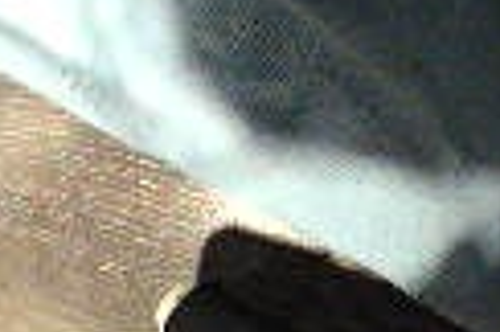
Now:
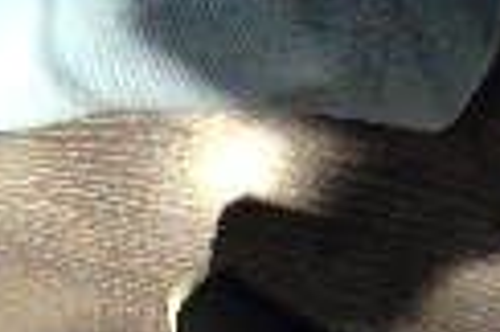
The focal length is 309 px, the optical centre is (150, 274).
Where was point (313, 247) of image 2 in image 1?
moved
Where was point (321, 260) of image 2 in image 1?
moved
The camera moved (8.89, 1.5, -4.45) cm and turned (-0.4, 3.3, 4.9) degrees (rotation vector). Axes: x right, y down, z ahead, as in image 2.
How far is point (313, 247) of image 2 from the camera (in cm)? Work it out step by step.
Same point in image 1: it moved, so can't triangulate
Depth ≈ 6.7 cm
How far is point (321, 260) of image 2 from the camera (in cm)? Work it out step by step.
Same point in image 1: it moved, so can't triangulate
Depth ≈ 6.7 cm
